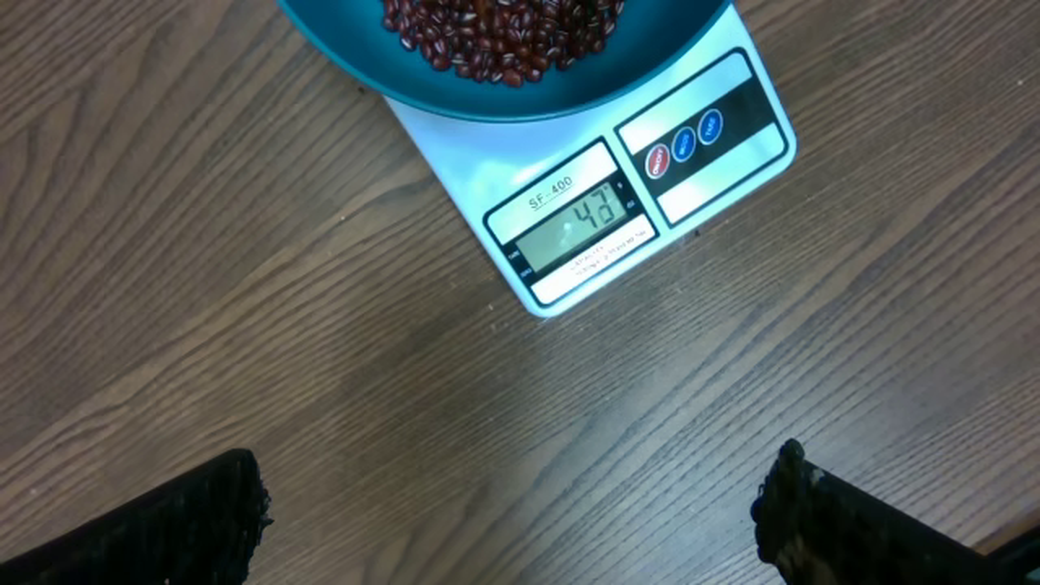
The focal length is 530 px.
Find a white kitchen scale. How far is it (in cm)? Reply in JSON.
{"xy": [582, 187], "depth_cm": 24.8}
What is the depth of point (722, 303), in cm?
28.0
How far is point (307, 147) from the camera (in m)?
0.26
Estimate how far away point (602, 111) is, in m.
0.24
